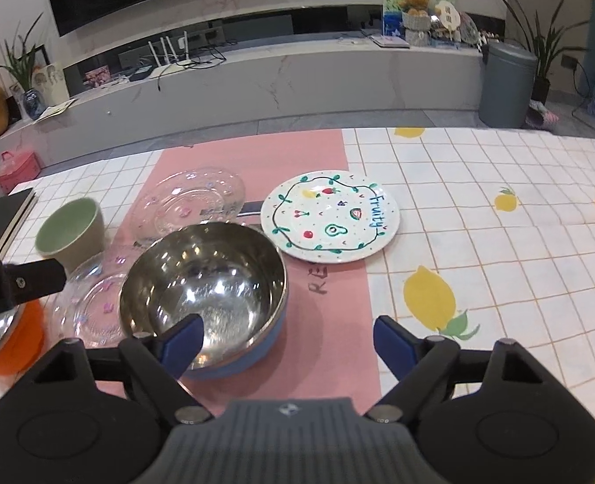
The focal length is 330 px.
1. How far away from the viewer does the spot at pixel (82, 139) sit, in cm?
about 141.8 centimetres
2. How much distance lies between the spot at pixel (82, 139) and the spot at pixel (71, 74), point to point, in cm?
about 45.3 centimetres
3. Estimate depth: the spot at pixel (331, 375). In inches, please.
about 9.3 inches
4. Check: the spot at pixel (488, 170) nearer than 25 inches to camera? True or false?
true
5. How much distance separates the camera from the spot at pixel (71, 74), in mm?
about 1388 millimetres
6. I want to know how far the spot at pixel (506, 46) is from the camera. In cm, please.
about 105.8 centimetres
